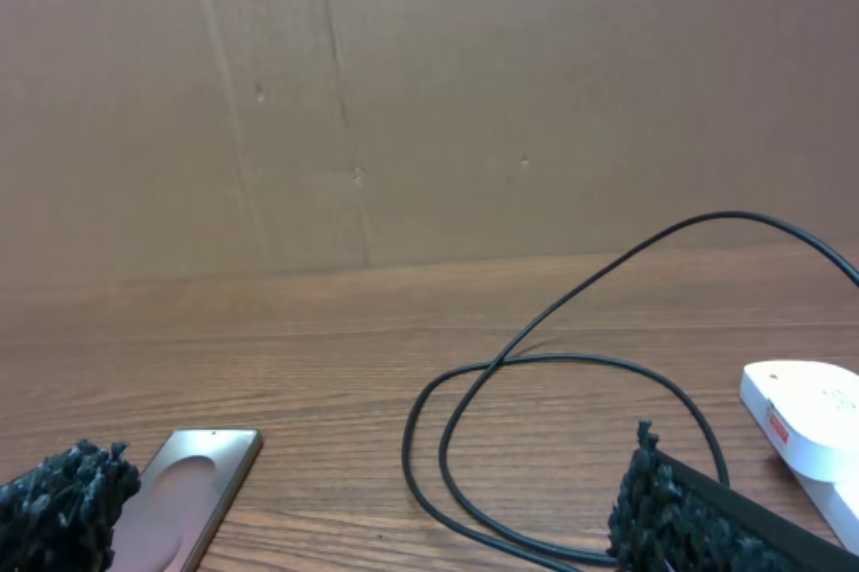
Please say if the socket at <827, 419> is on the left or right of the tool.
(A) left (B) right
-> B
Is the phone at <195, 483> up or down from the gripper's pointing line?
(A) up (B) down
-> B
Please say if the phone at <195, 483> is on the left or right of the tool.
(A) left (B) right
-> A
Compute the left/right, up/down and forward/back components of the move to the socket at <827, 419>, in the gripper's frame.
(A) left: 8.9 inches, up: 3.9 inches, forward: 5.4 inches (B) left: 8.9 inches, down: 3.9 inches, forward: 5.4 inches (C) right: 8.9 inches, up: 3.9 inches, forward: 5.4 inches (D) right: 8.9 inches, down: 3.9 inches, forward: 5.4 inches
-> D
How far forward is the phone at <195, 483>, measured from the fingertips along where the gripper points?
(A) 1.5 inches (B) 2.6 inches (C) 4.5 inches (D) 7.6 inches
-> D
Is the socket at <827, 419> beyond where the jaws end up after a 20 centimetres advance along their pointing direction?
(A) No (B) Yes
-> A
